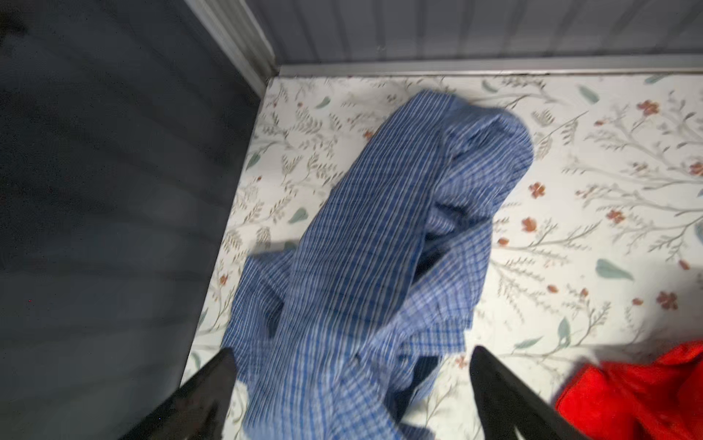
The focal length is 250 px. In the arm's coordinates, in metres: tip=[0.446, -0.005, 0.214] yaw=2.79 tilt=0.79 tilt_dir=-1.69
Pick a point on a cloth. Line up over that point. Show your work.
Cloth: at (355, 306)
Going straight down, the gripper lands at: (371, 340)
Error right in the image ≈ -0.011 m
Error up in the image ≈ 0.018 m
Image right, in the arm's axes = (cos(yaw), sin(yaw)) = (cos(2.79), sin(2.79)) = (-0.939, 0.344)
Image up, in the arm's axes = (-sin(yaw), cos(yaw)) = (-0.344, -0.939)
Move = error right × image right + error up × image up = -0.011 × (-0.939, 0.344) + 0.018 × (-0.344, -0.939) = (0.004, -0.021) m
Target = tip + move = (0.446, -0.005) + (0.004, -0.021) = (0.450, -0.026) m
Distance to move = √(0.004² + (-0.021)²) = 0.021 m
Lined up before moving (within 0.02 m)? 0.021 ≥ 0.02, so no
